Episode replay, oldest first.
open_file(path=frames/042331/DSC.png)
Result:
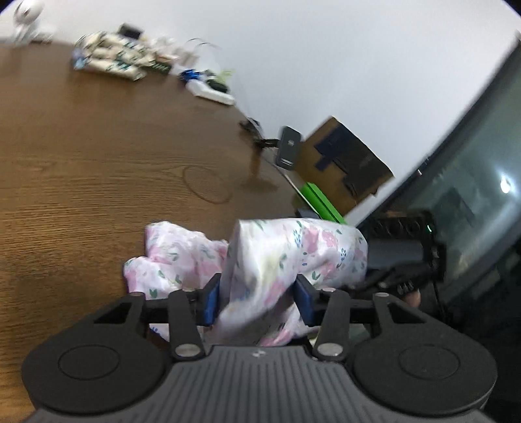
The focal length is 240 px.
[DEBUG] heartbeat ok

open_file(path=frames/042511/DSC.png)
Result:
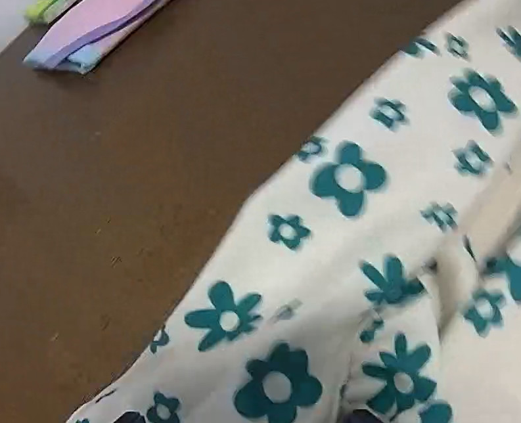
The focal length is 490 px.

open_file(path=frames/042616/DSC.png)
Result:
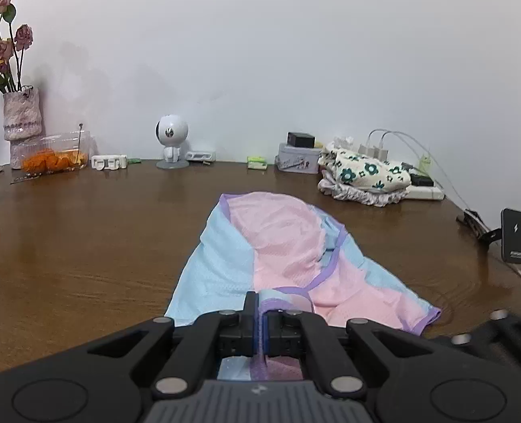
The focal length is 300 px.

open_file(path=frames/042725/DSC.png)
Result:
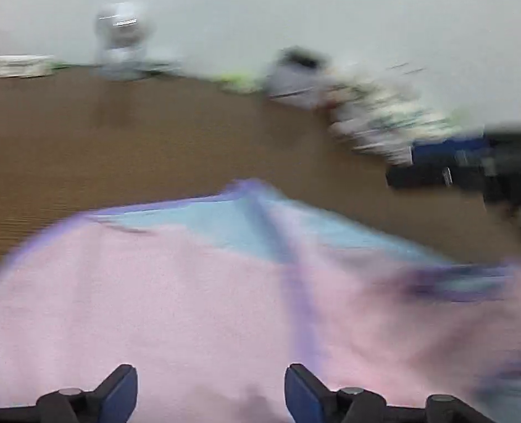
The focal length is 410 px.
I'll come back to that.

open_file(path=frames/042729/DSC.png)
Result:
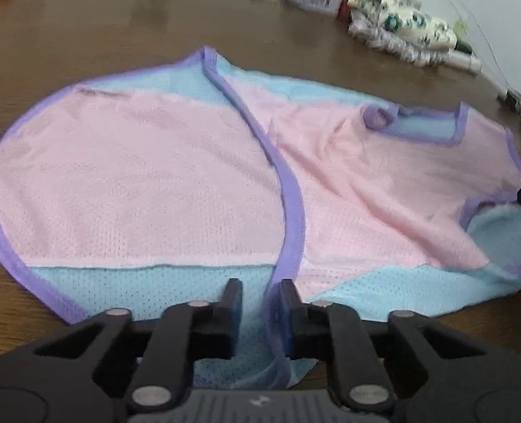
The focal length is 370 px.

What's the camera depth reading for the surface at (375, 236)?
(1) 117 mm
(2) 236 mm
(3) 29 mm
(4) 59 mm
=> 2
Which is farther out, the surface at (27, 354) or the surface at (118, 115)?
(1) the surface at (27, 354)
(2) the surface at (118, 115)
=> 2
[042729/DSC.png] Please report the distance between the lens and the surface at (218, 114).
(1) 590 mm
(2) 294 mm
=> 2
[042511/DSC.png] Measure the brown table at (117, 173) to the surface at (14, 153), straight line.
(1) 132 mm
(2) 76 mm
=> 1
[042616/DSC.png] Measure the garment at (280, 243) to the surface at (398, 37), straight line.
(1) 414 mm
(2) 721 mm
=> 2
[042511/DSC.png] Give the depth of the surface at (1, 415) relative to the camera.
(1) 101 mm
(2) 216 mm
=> 2
